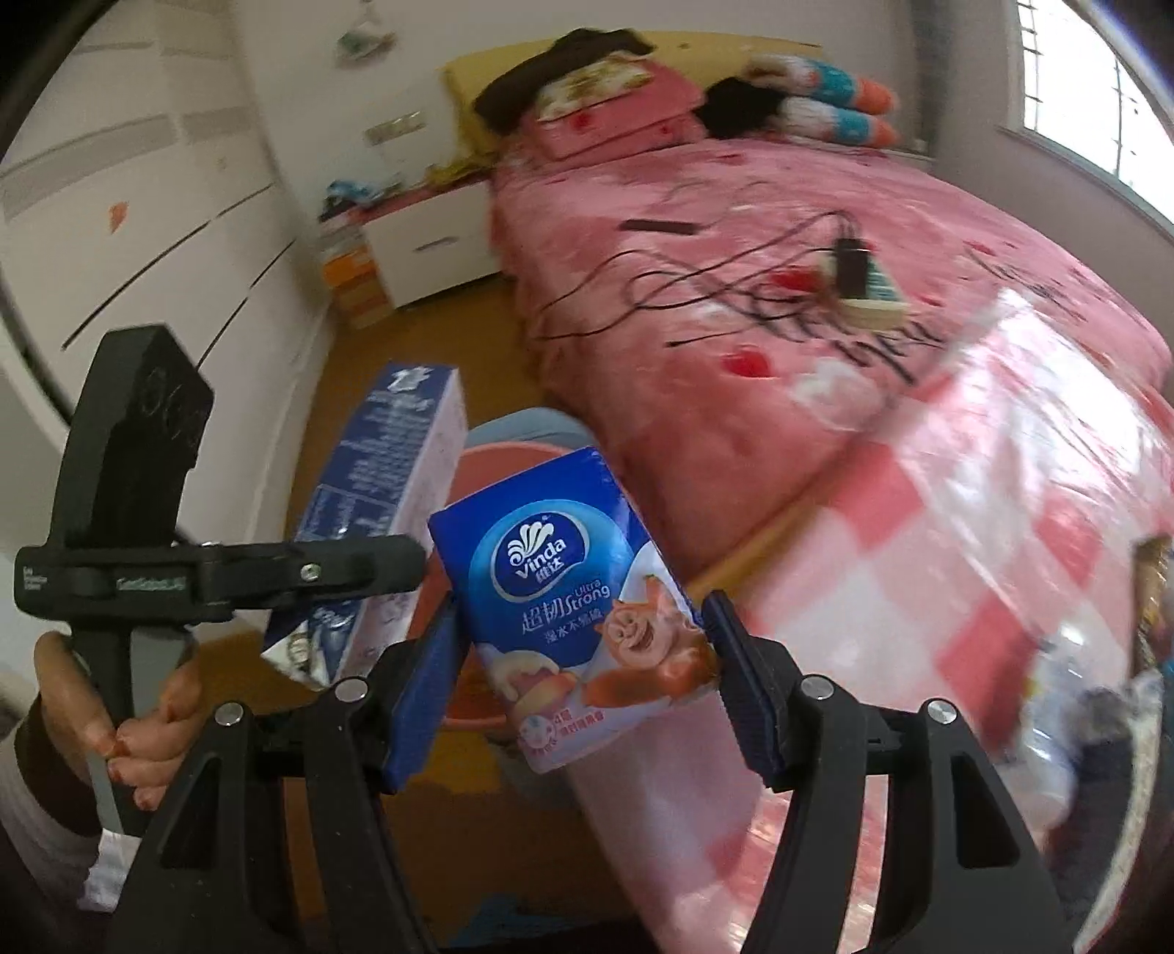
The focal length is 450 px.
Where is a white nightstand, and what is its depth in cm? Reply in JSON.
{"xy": [425, 240], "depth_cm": 144.0}
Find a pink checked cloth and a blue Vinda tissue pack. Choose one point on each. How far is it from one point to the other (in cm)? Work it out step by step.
Pink checked cloth: at (902, 564), depth ≈ 15.8 cm
Blue Vinda tissue pack: at (588, 641), depth ≈ 9.7 cm
Offset in the image plane ≈ 13.3 cm
Depth offset = 15.8 − 9.7 = 6.1 cm
Total distance = √(offset in the image plane² + depth offset²) = √(13.3² + 6.1²) = 14.6 cm
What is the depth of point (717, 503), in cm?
34.2
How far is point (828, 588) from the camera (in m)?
0.15
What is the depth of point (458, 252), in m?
1.53
